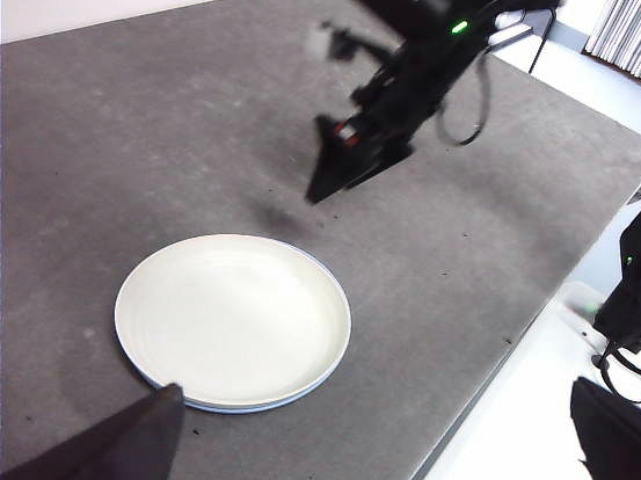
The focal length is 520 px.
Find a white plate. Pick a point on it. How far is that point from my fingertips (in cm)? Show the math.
Where the fingertips would meet: pixel (383, 394), depth ≈ 12.3 cm
White plate: pixel (238, 319), depth ≈ 50.5 cm
Forward = object depth - fingertip depth = 50.5 - 12.3 = 38.2 cm
Right of the fingertips ≈ -13.7 cm
Down from the fingertips ≈ 1.9 cm
Distance = sqrt(forward^2 + right^2 + down^2) = sqrt(38.2^2 + (-13.7)^2 + 1.9^2) = 40.6 cm
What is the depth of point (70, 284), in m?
0.494
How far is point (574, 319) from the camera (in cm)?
60.1
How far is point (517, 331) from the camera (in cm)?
57.8
